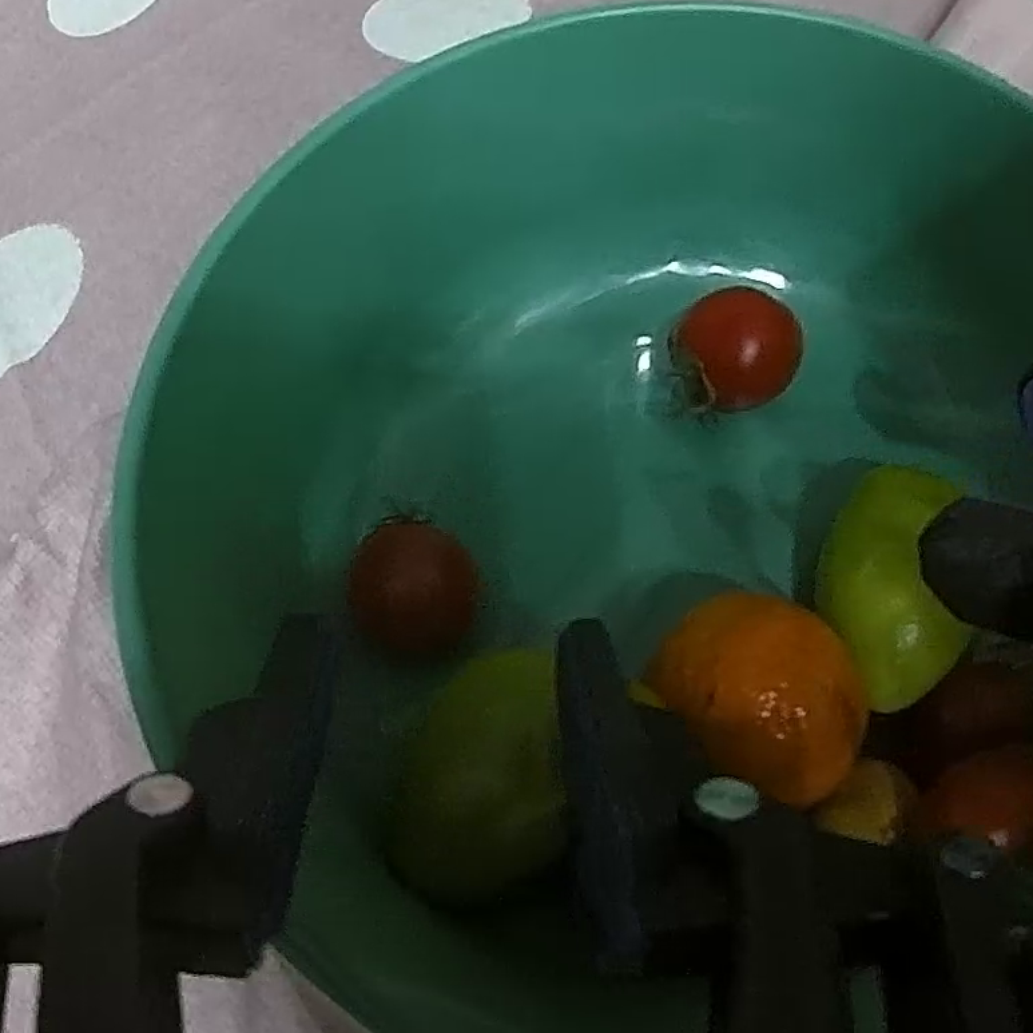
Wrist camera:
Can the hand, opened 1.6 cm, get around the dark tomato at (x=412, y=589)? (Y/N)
N

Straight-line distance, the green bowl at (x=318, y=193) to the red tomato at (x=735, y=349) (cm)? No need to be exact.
10 cm

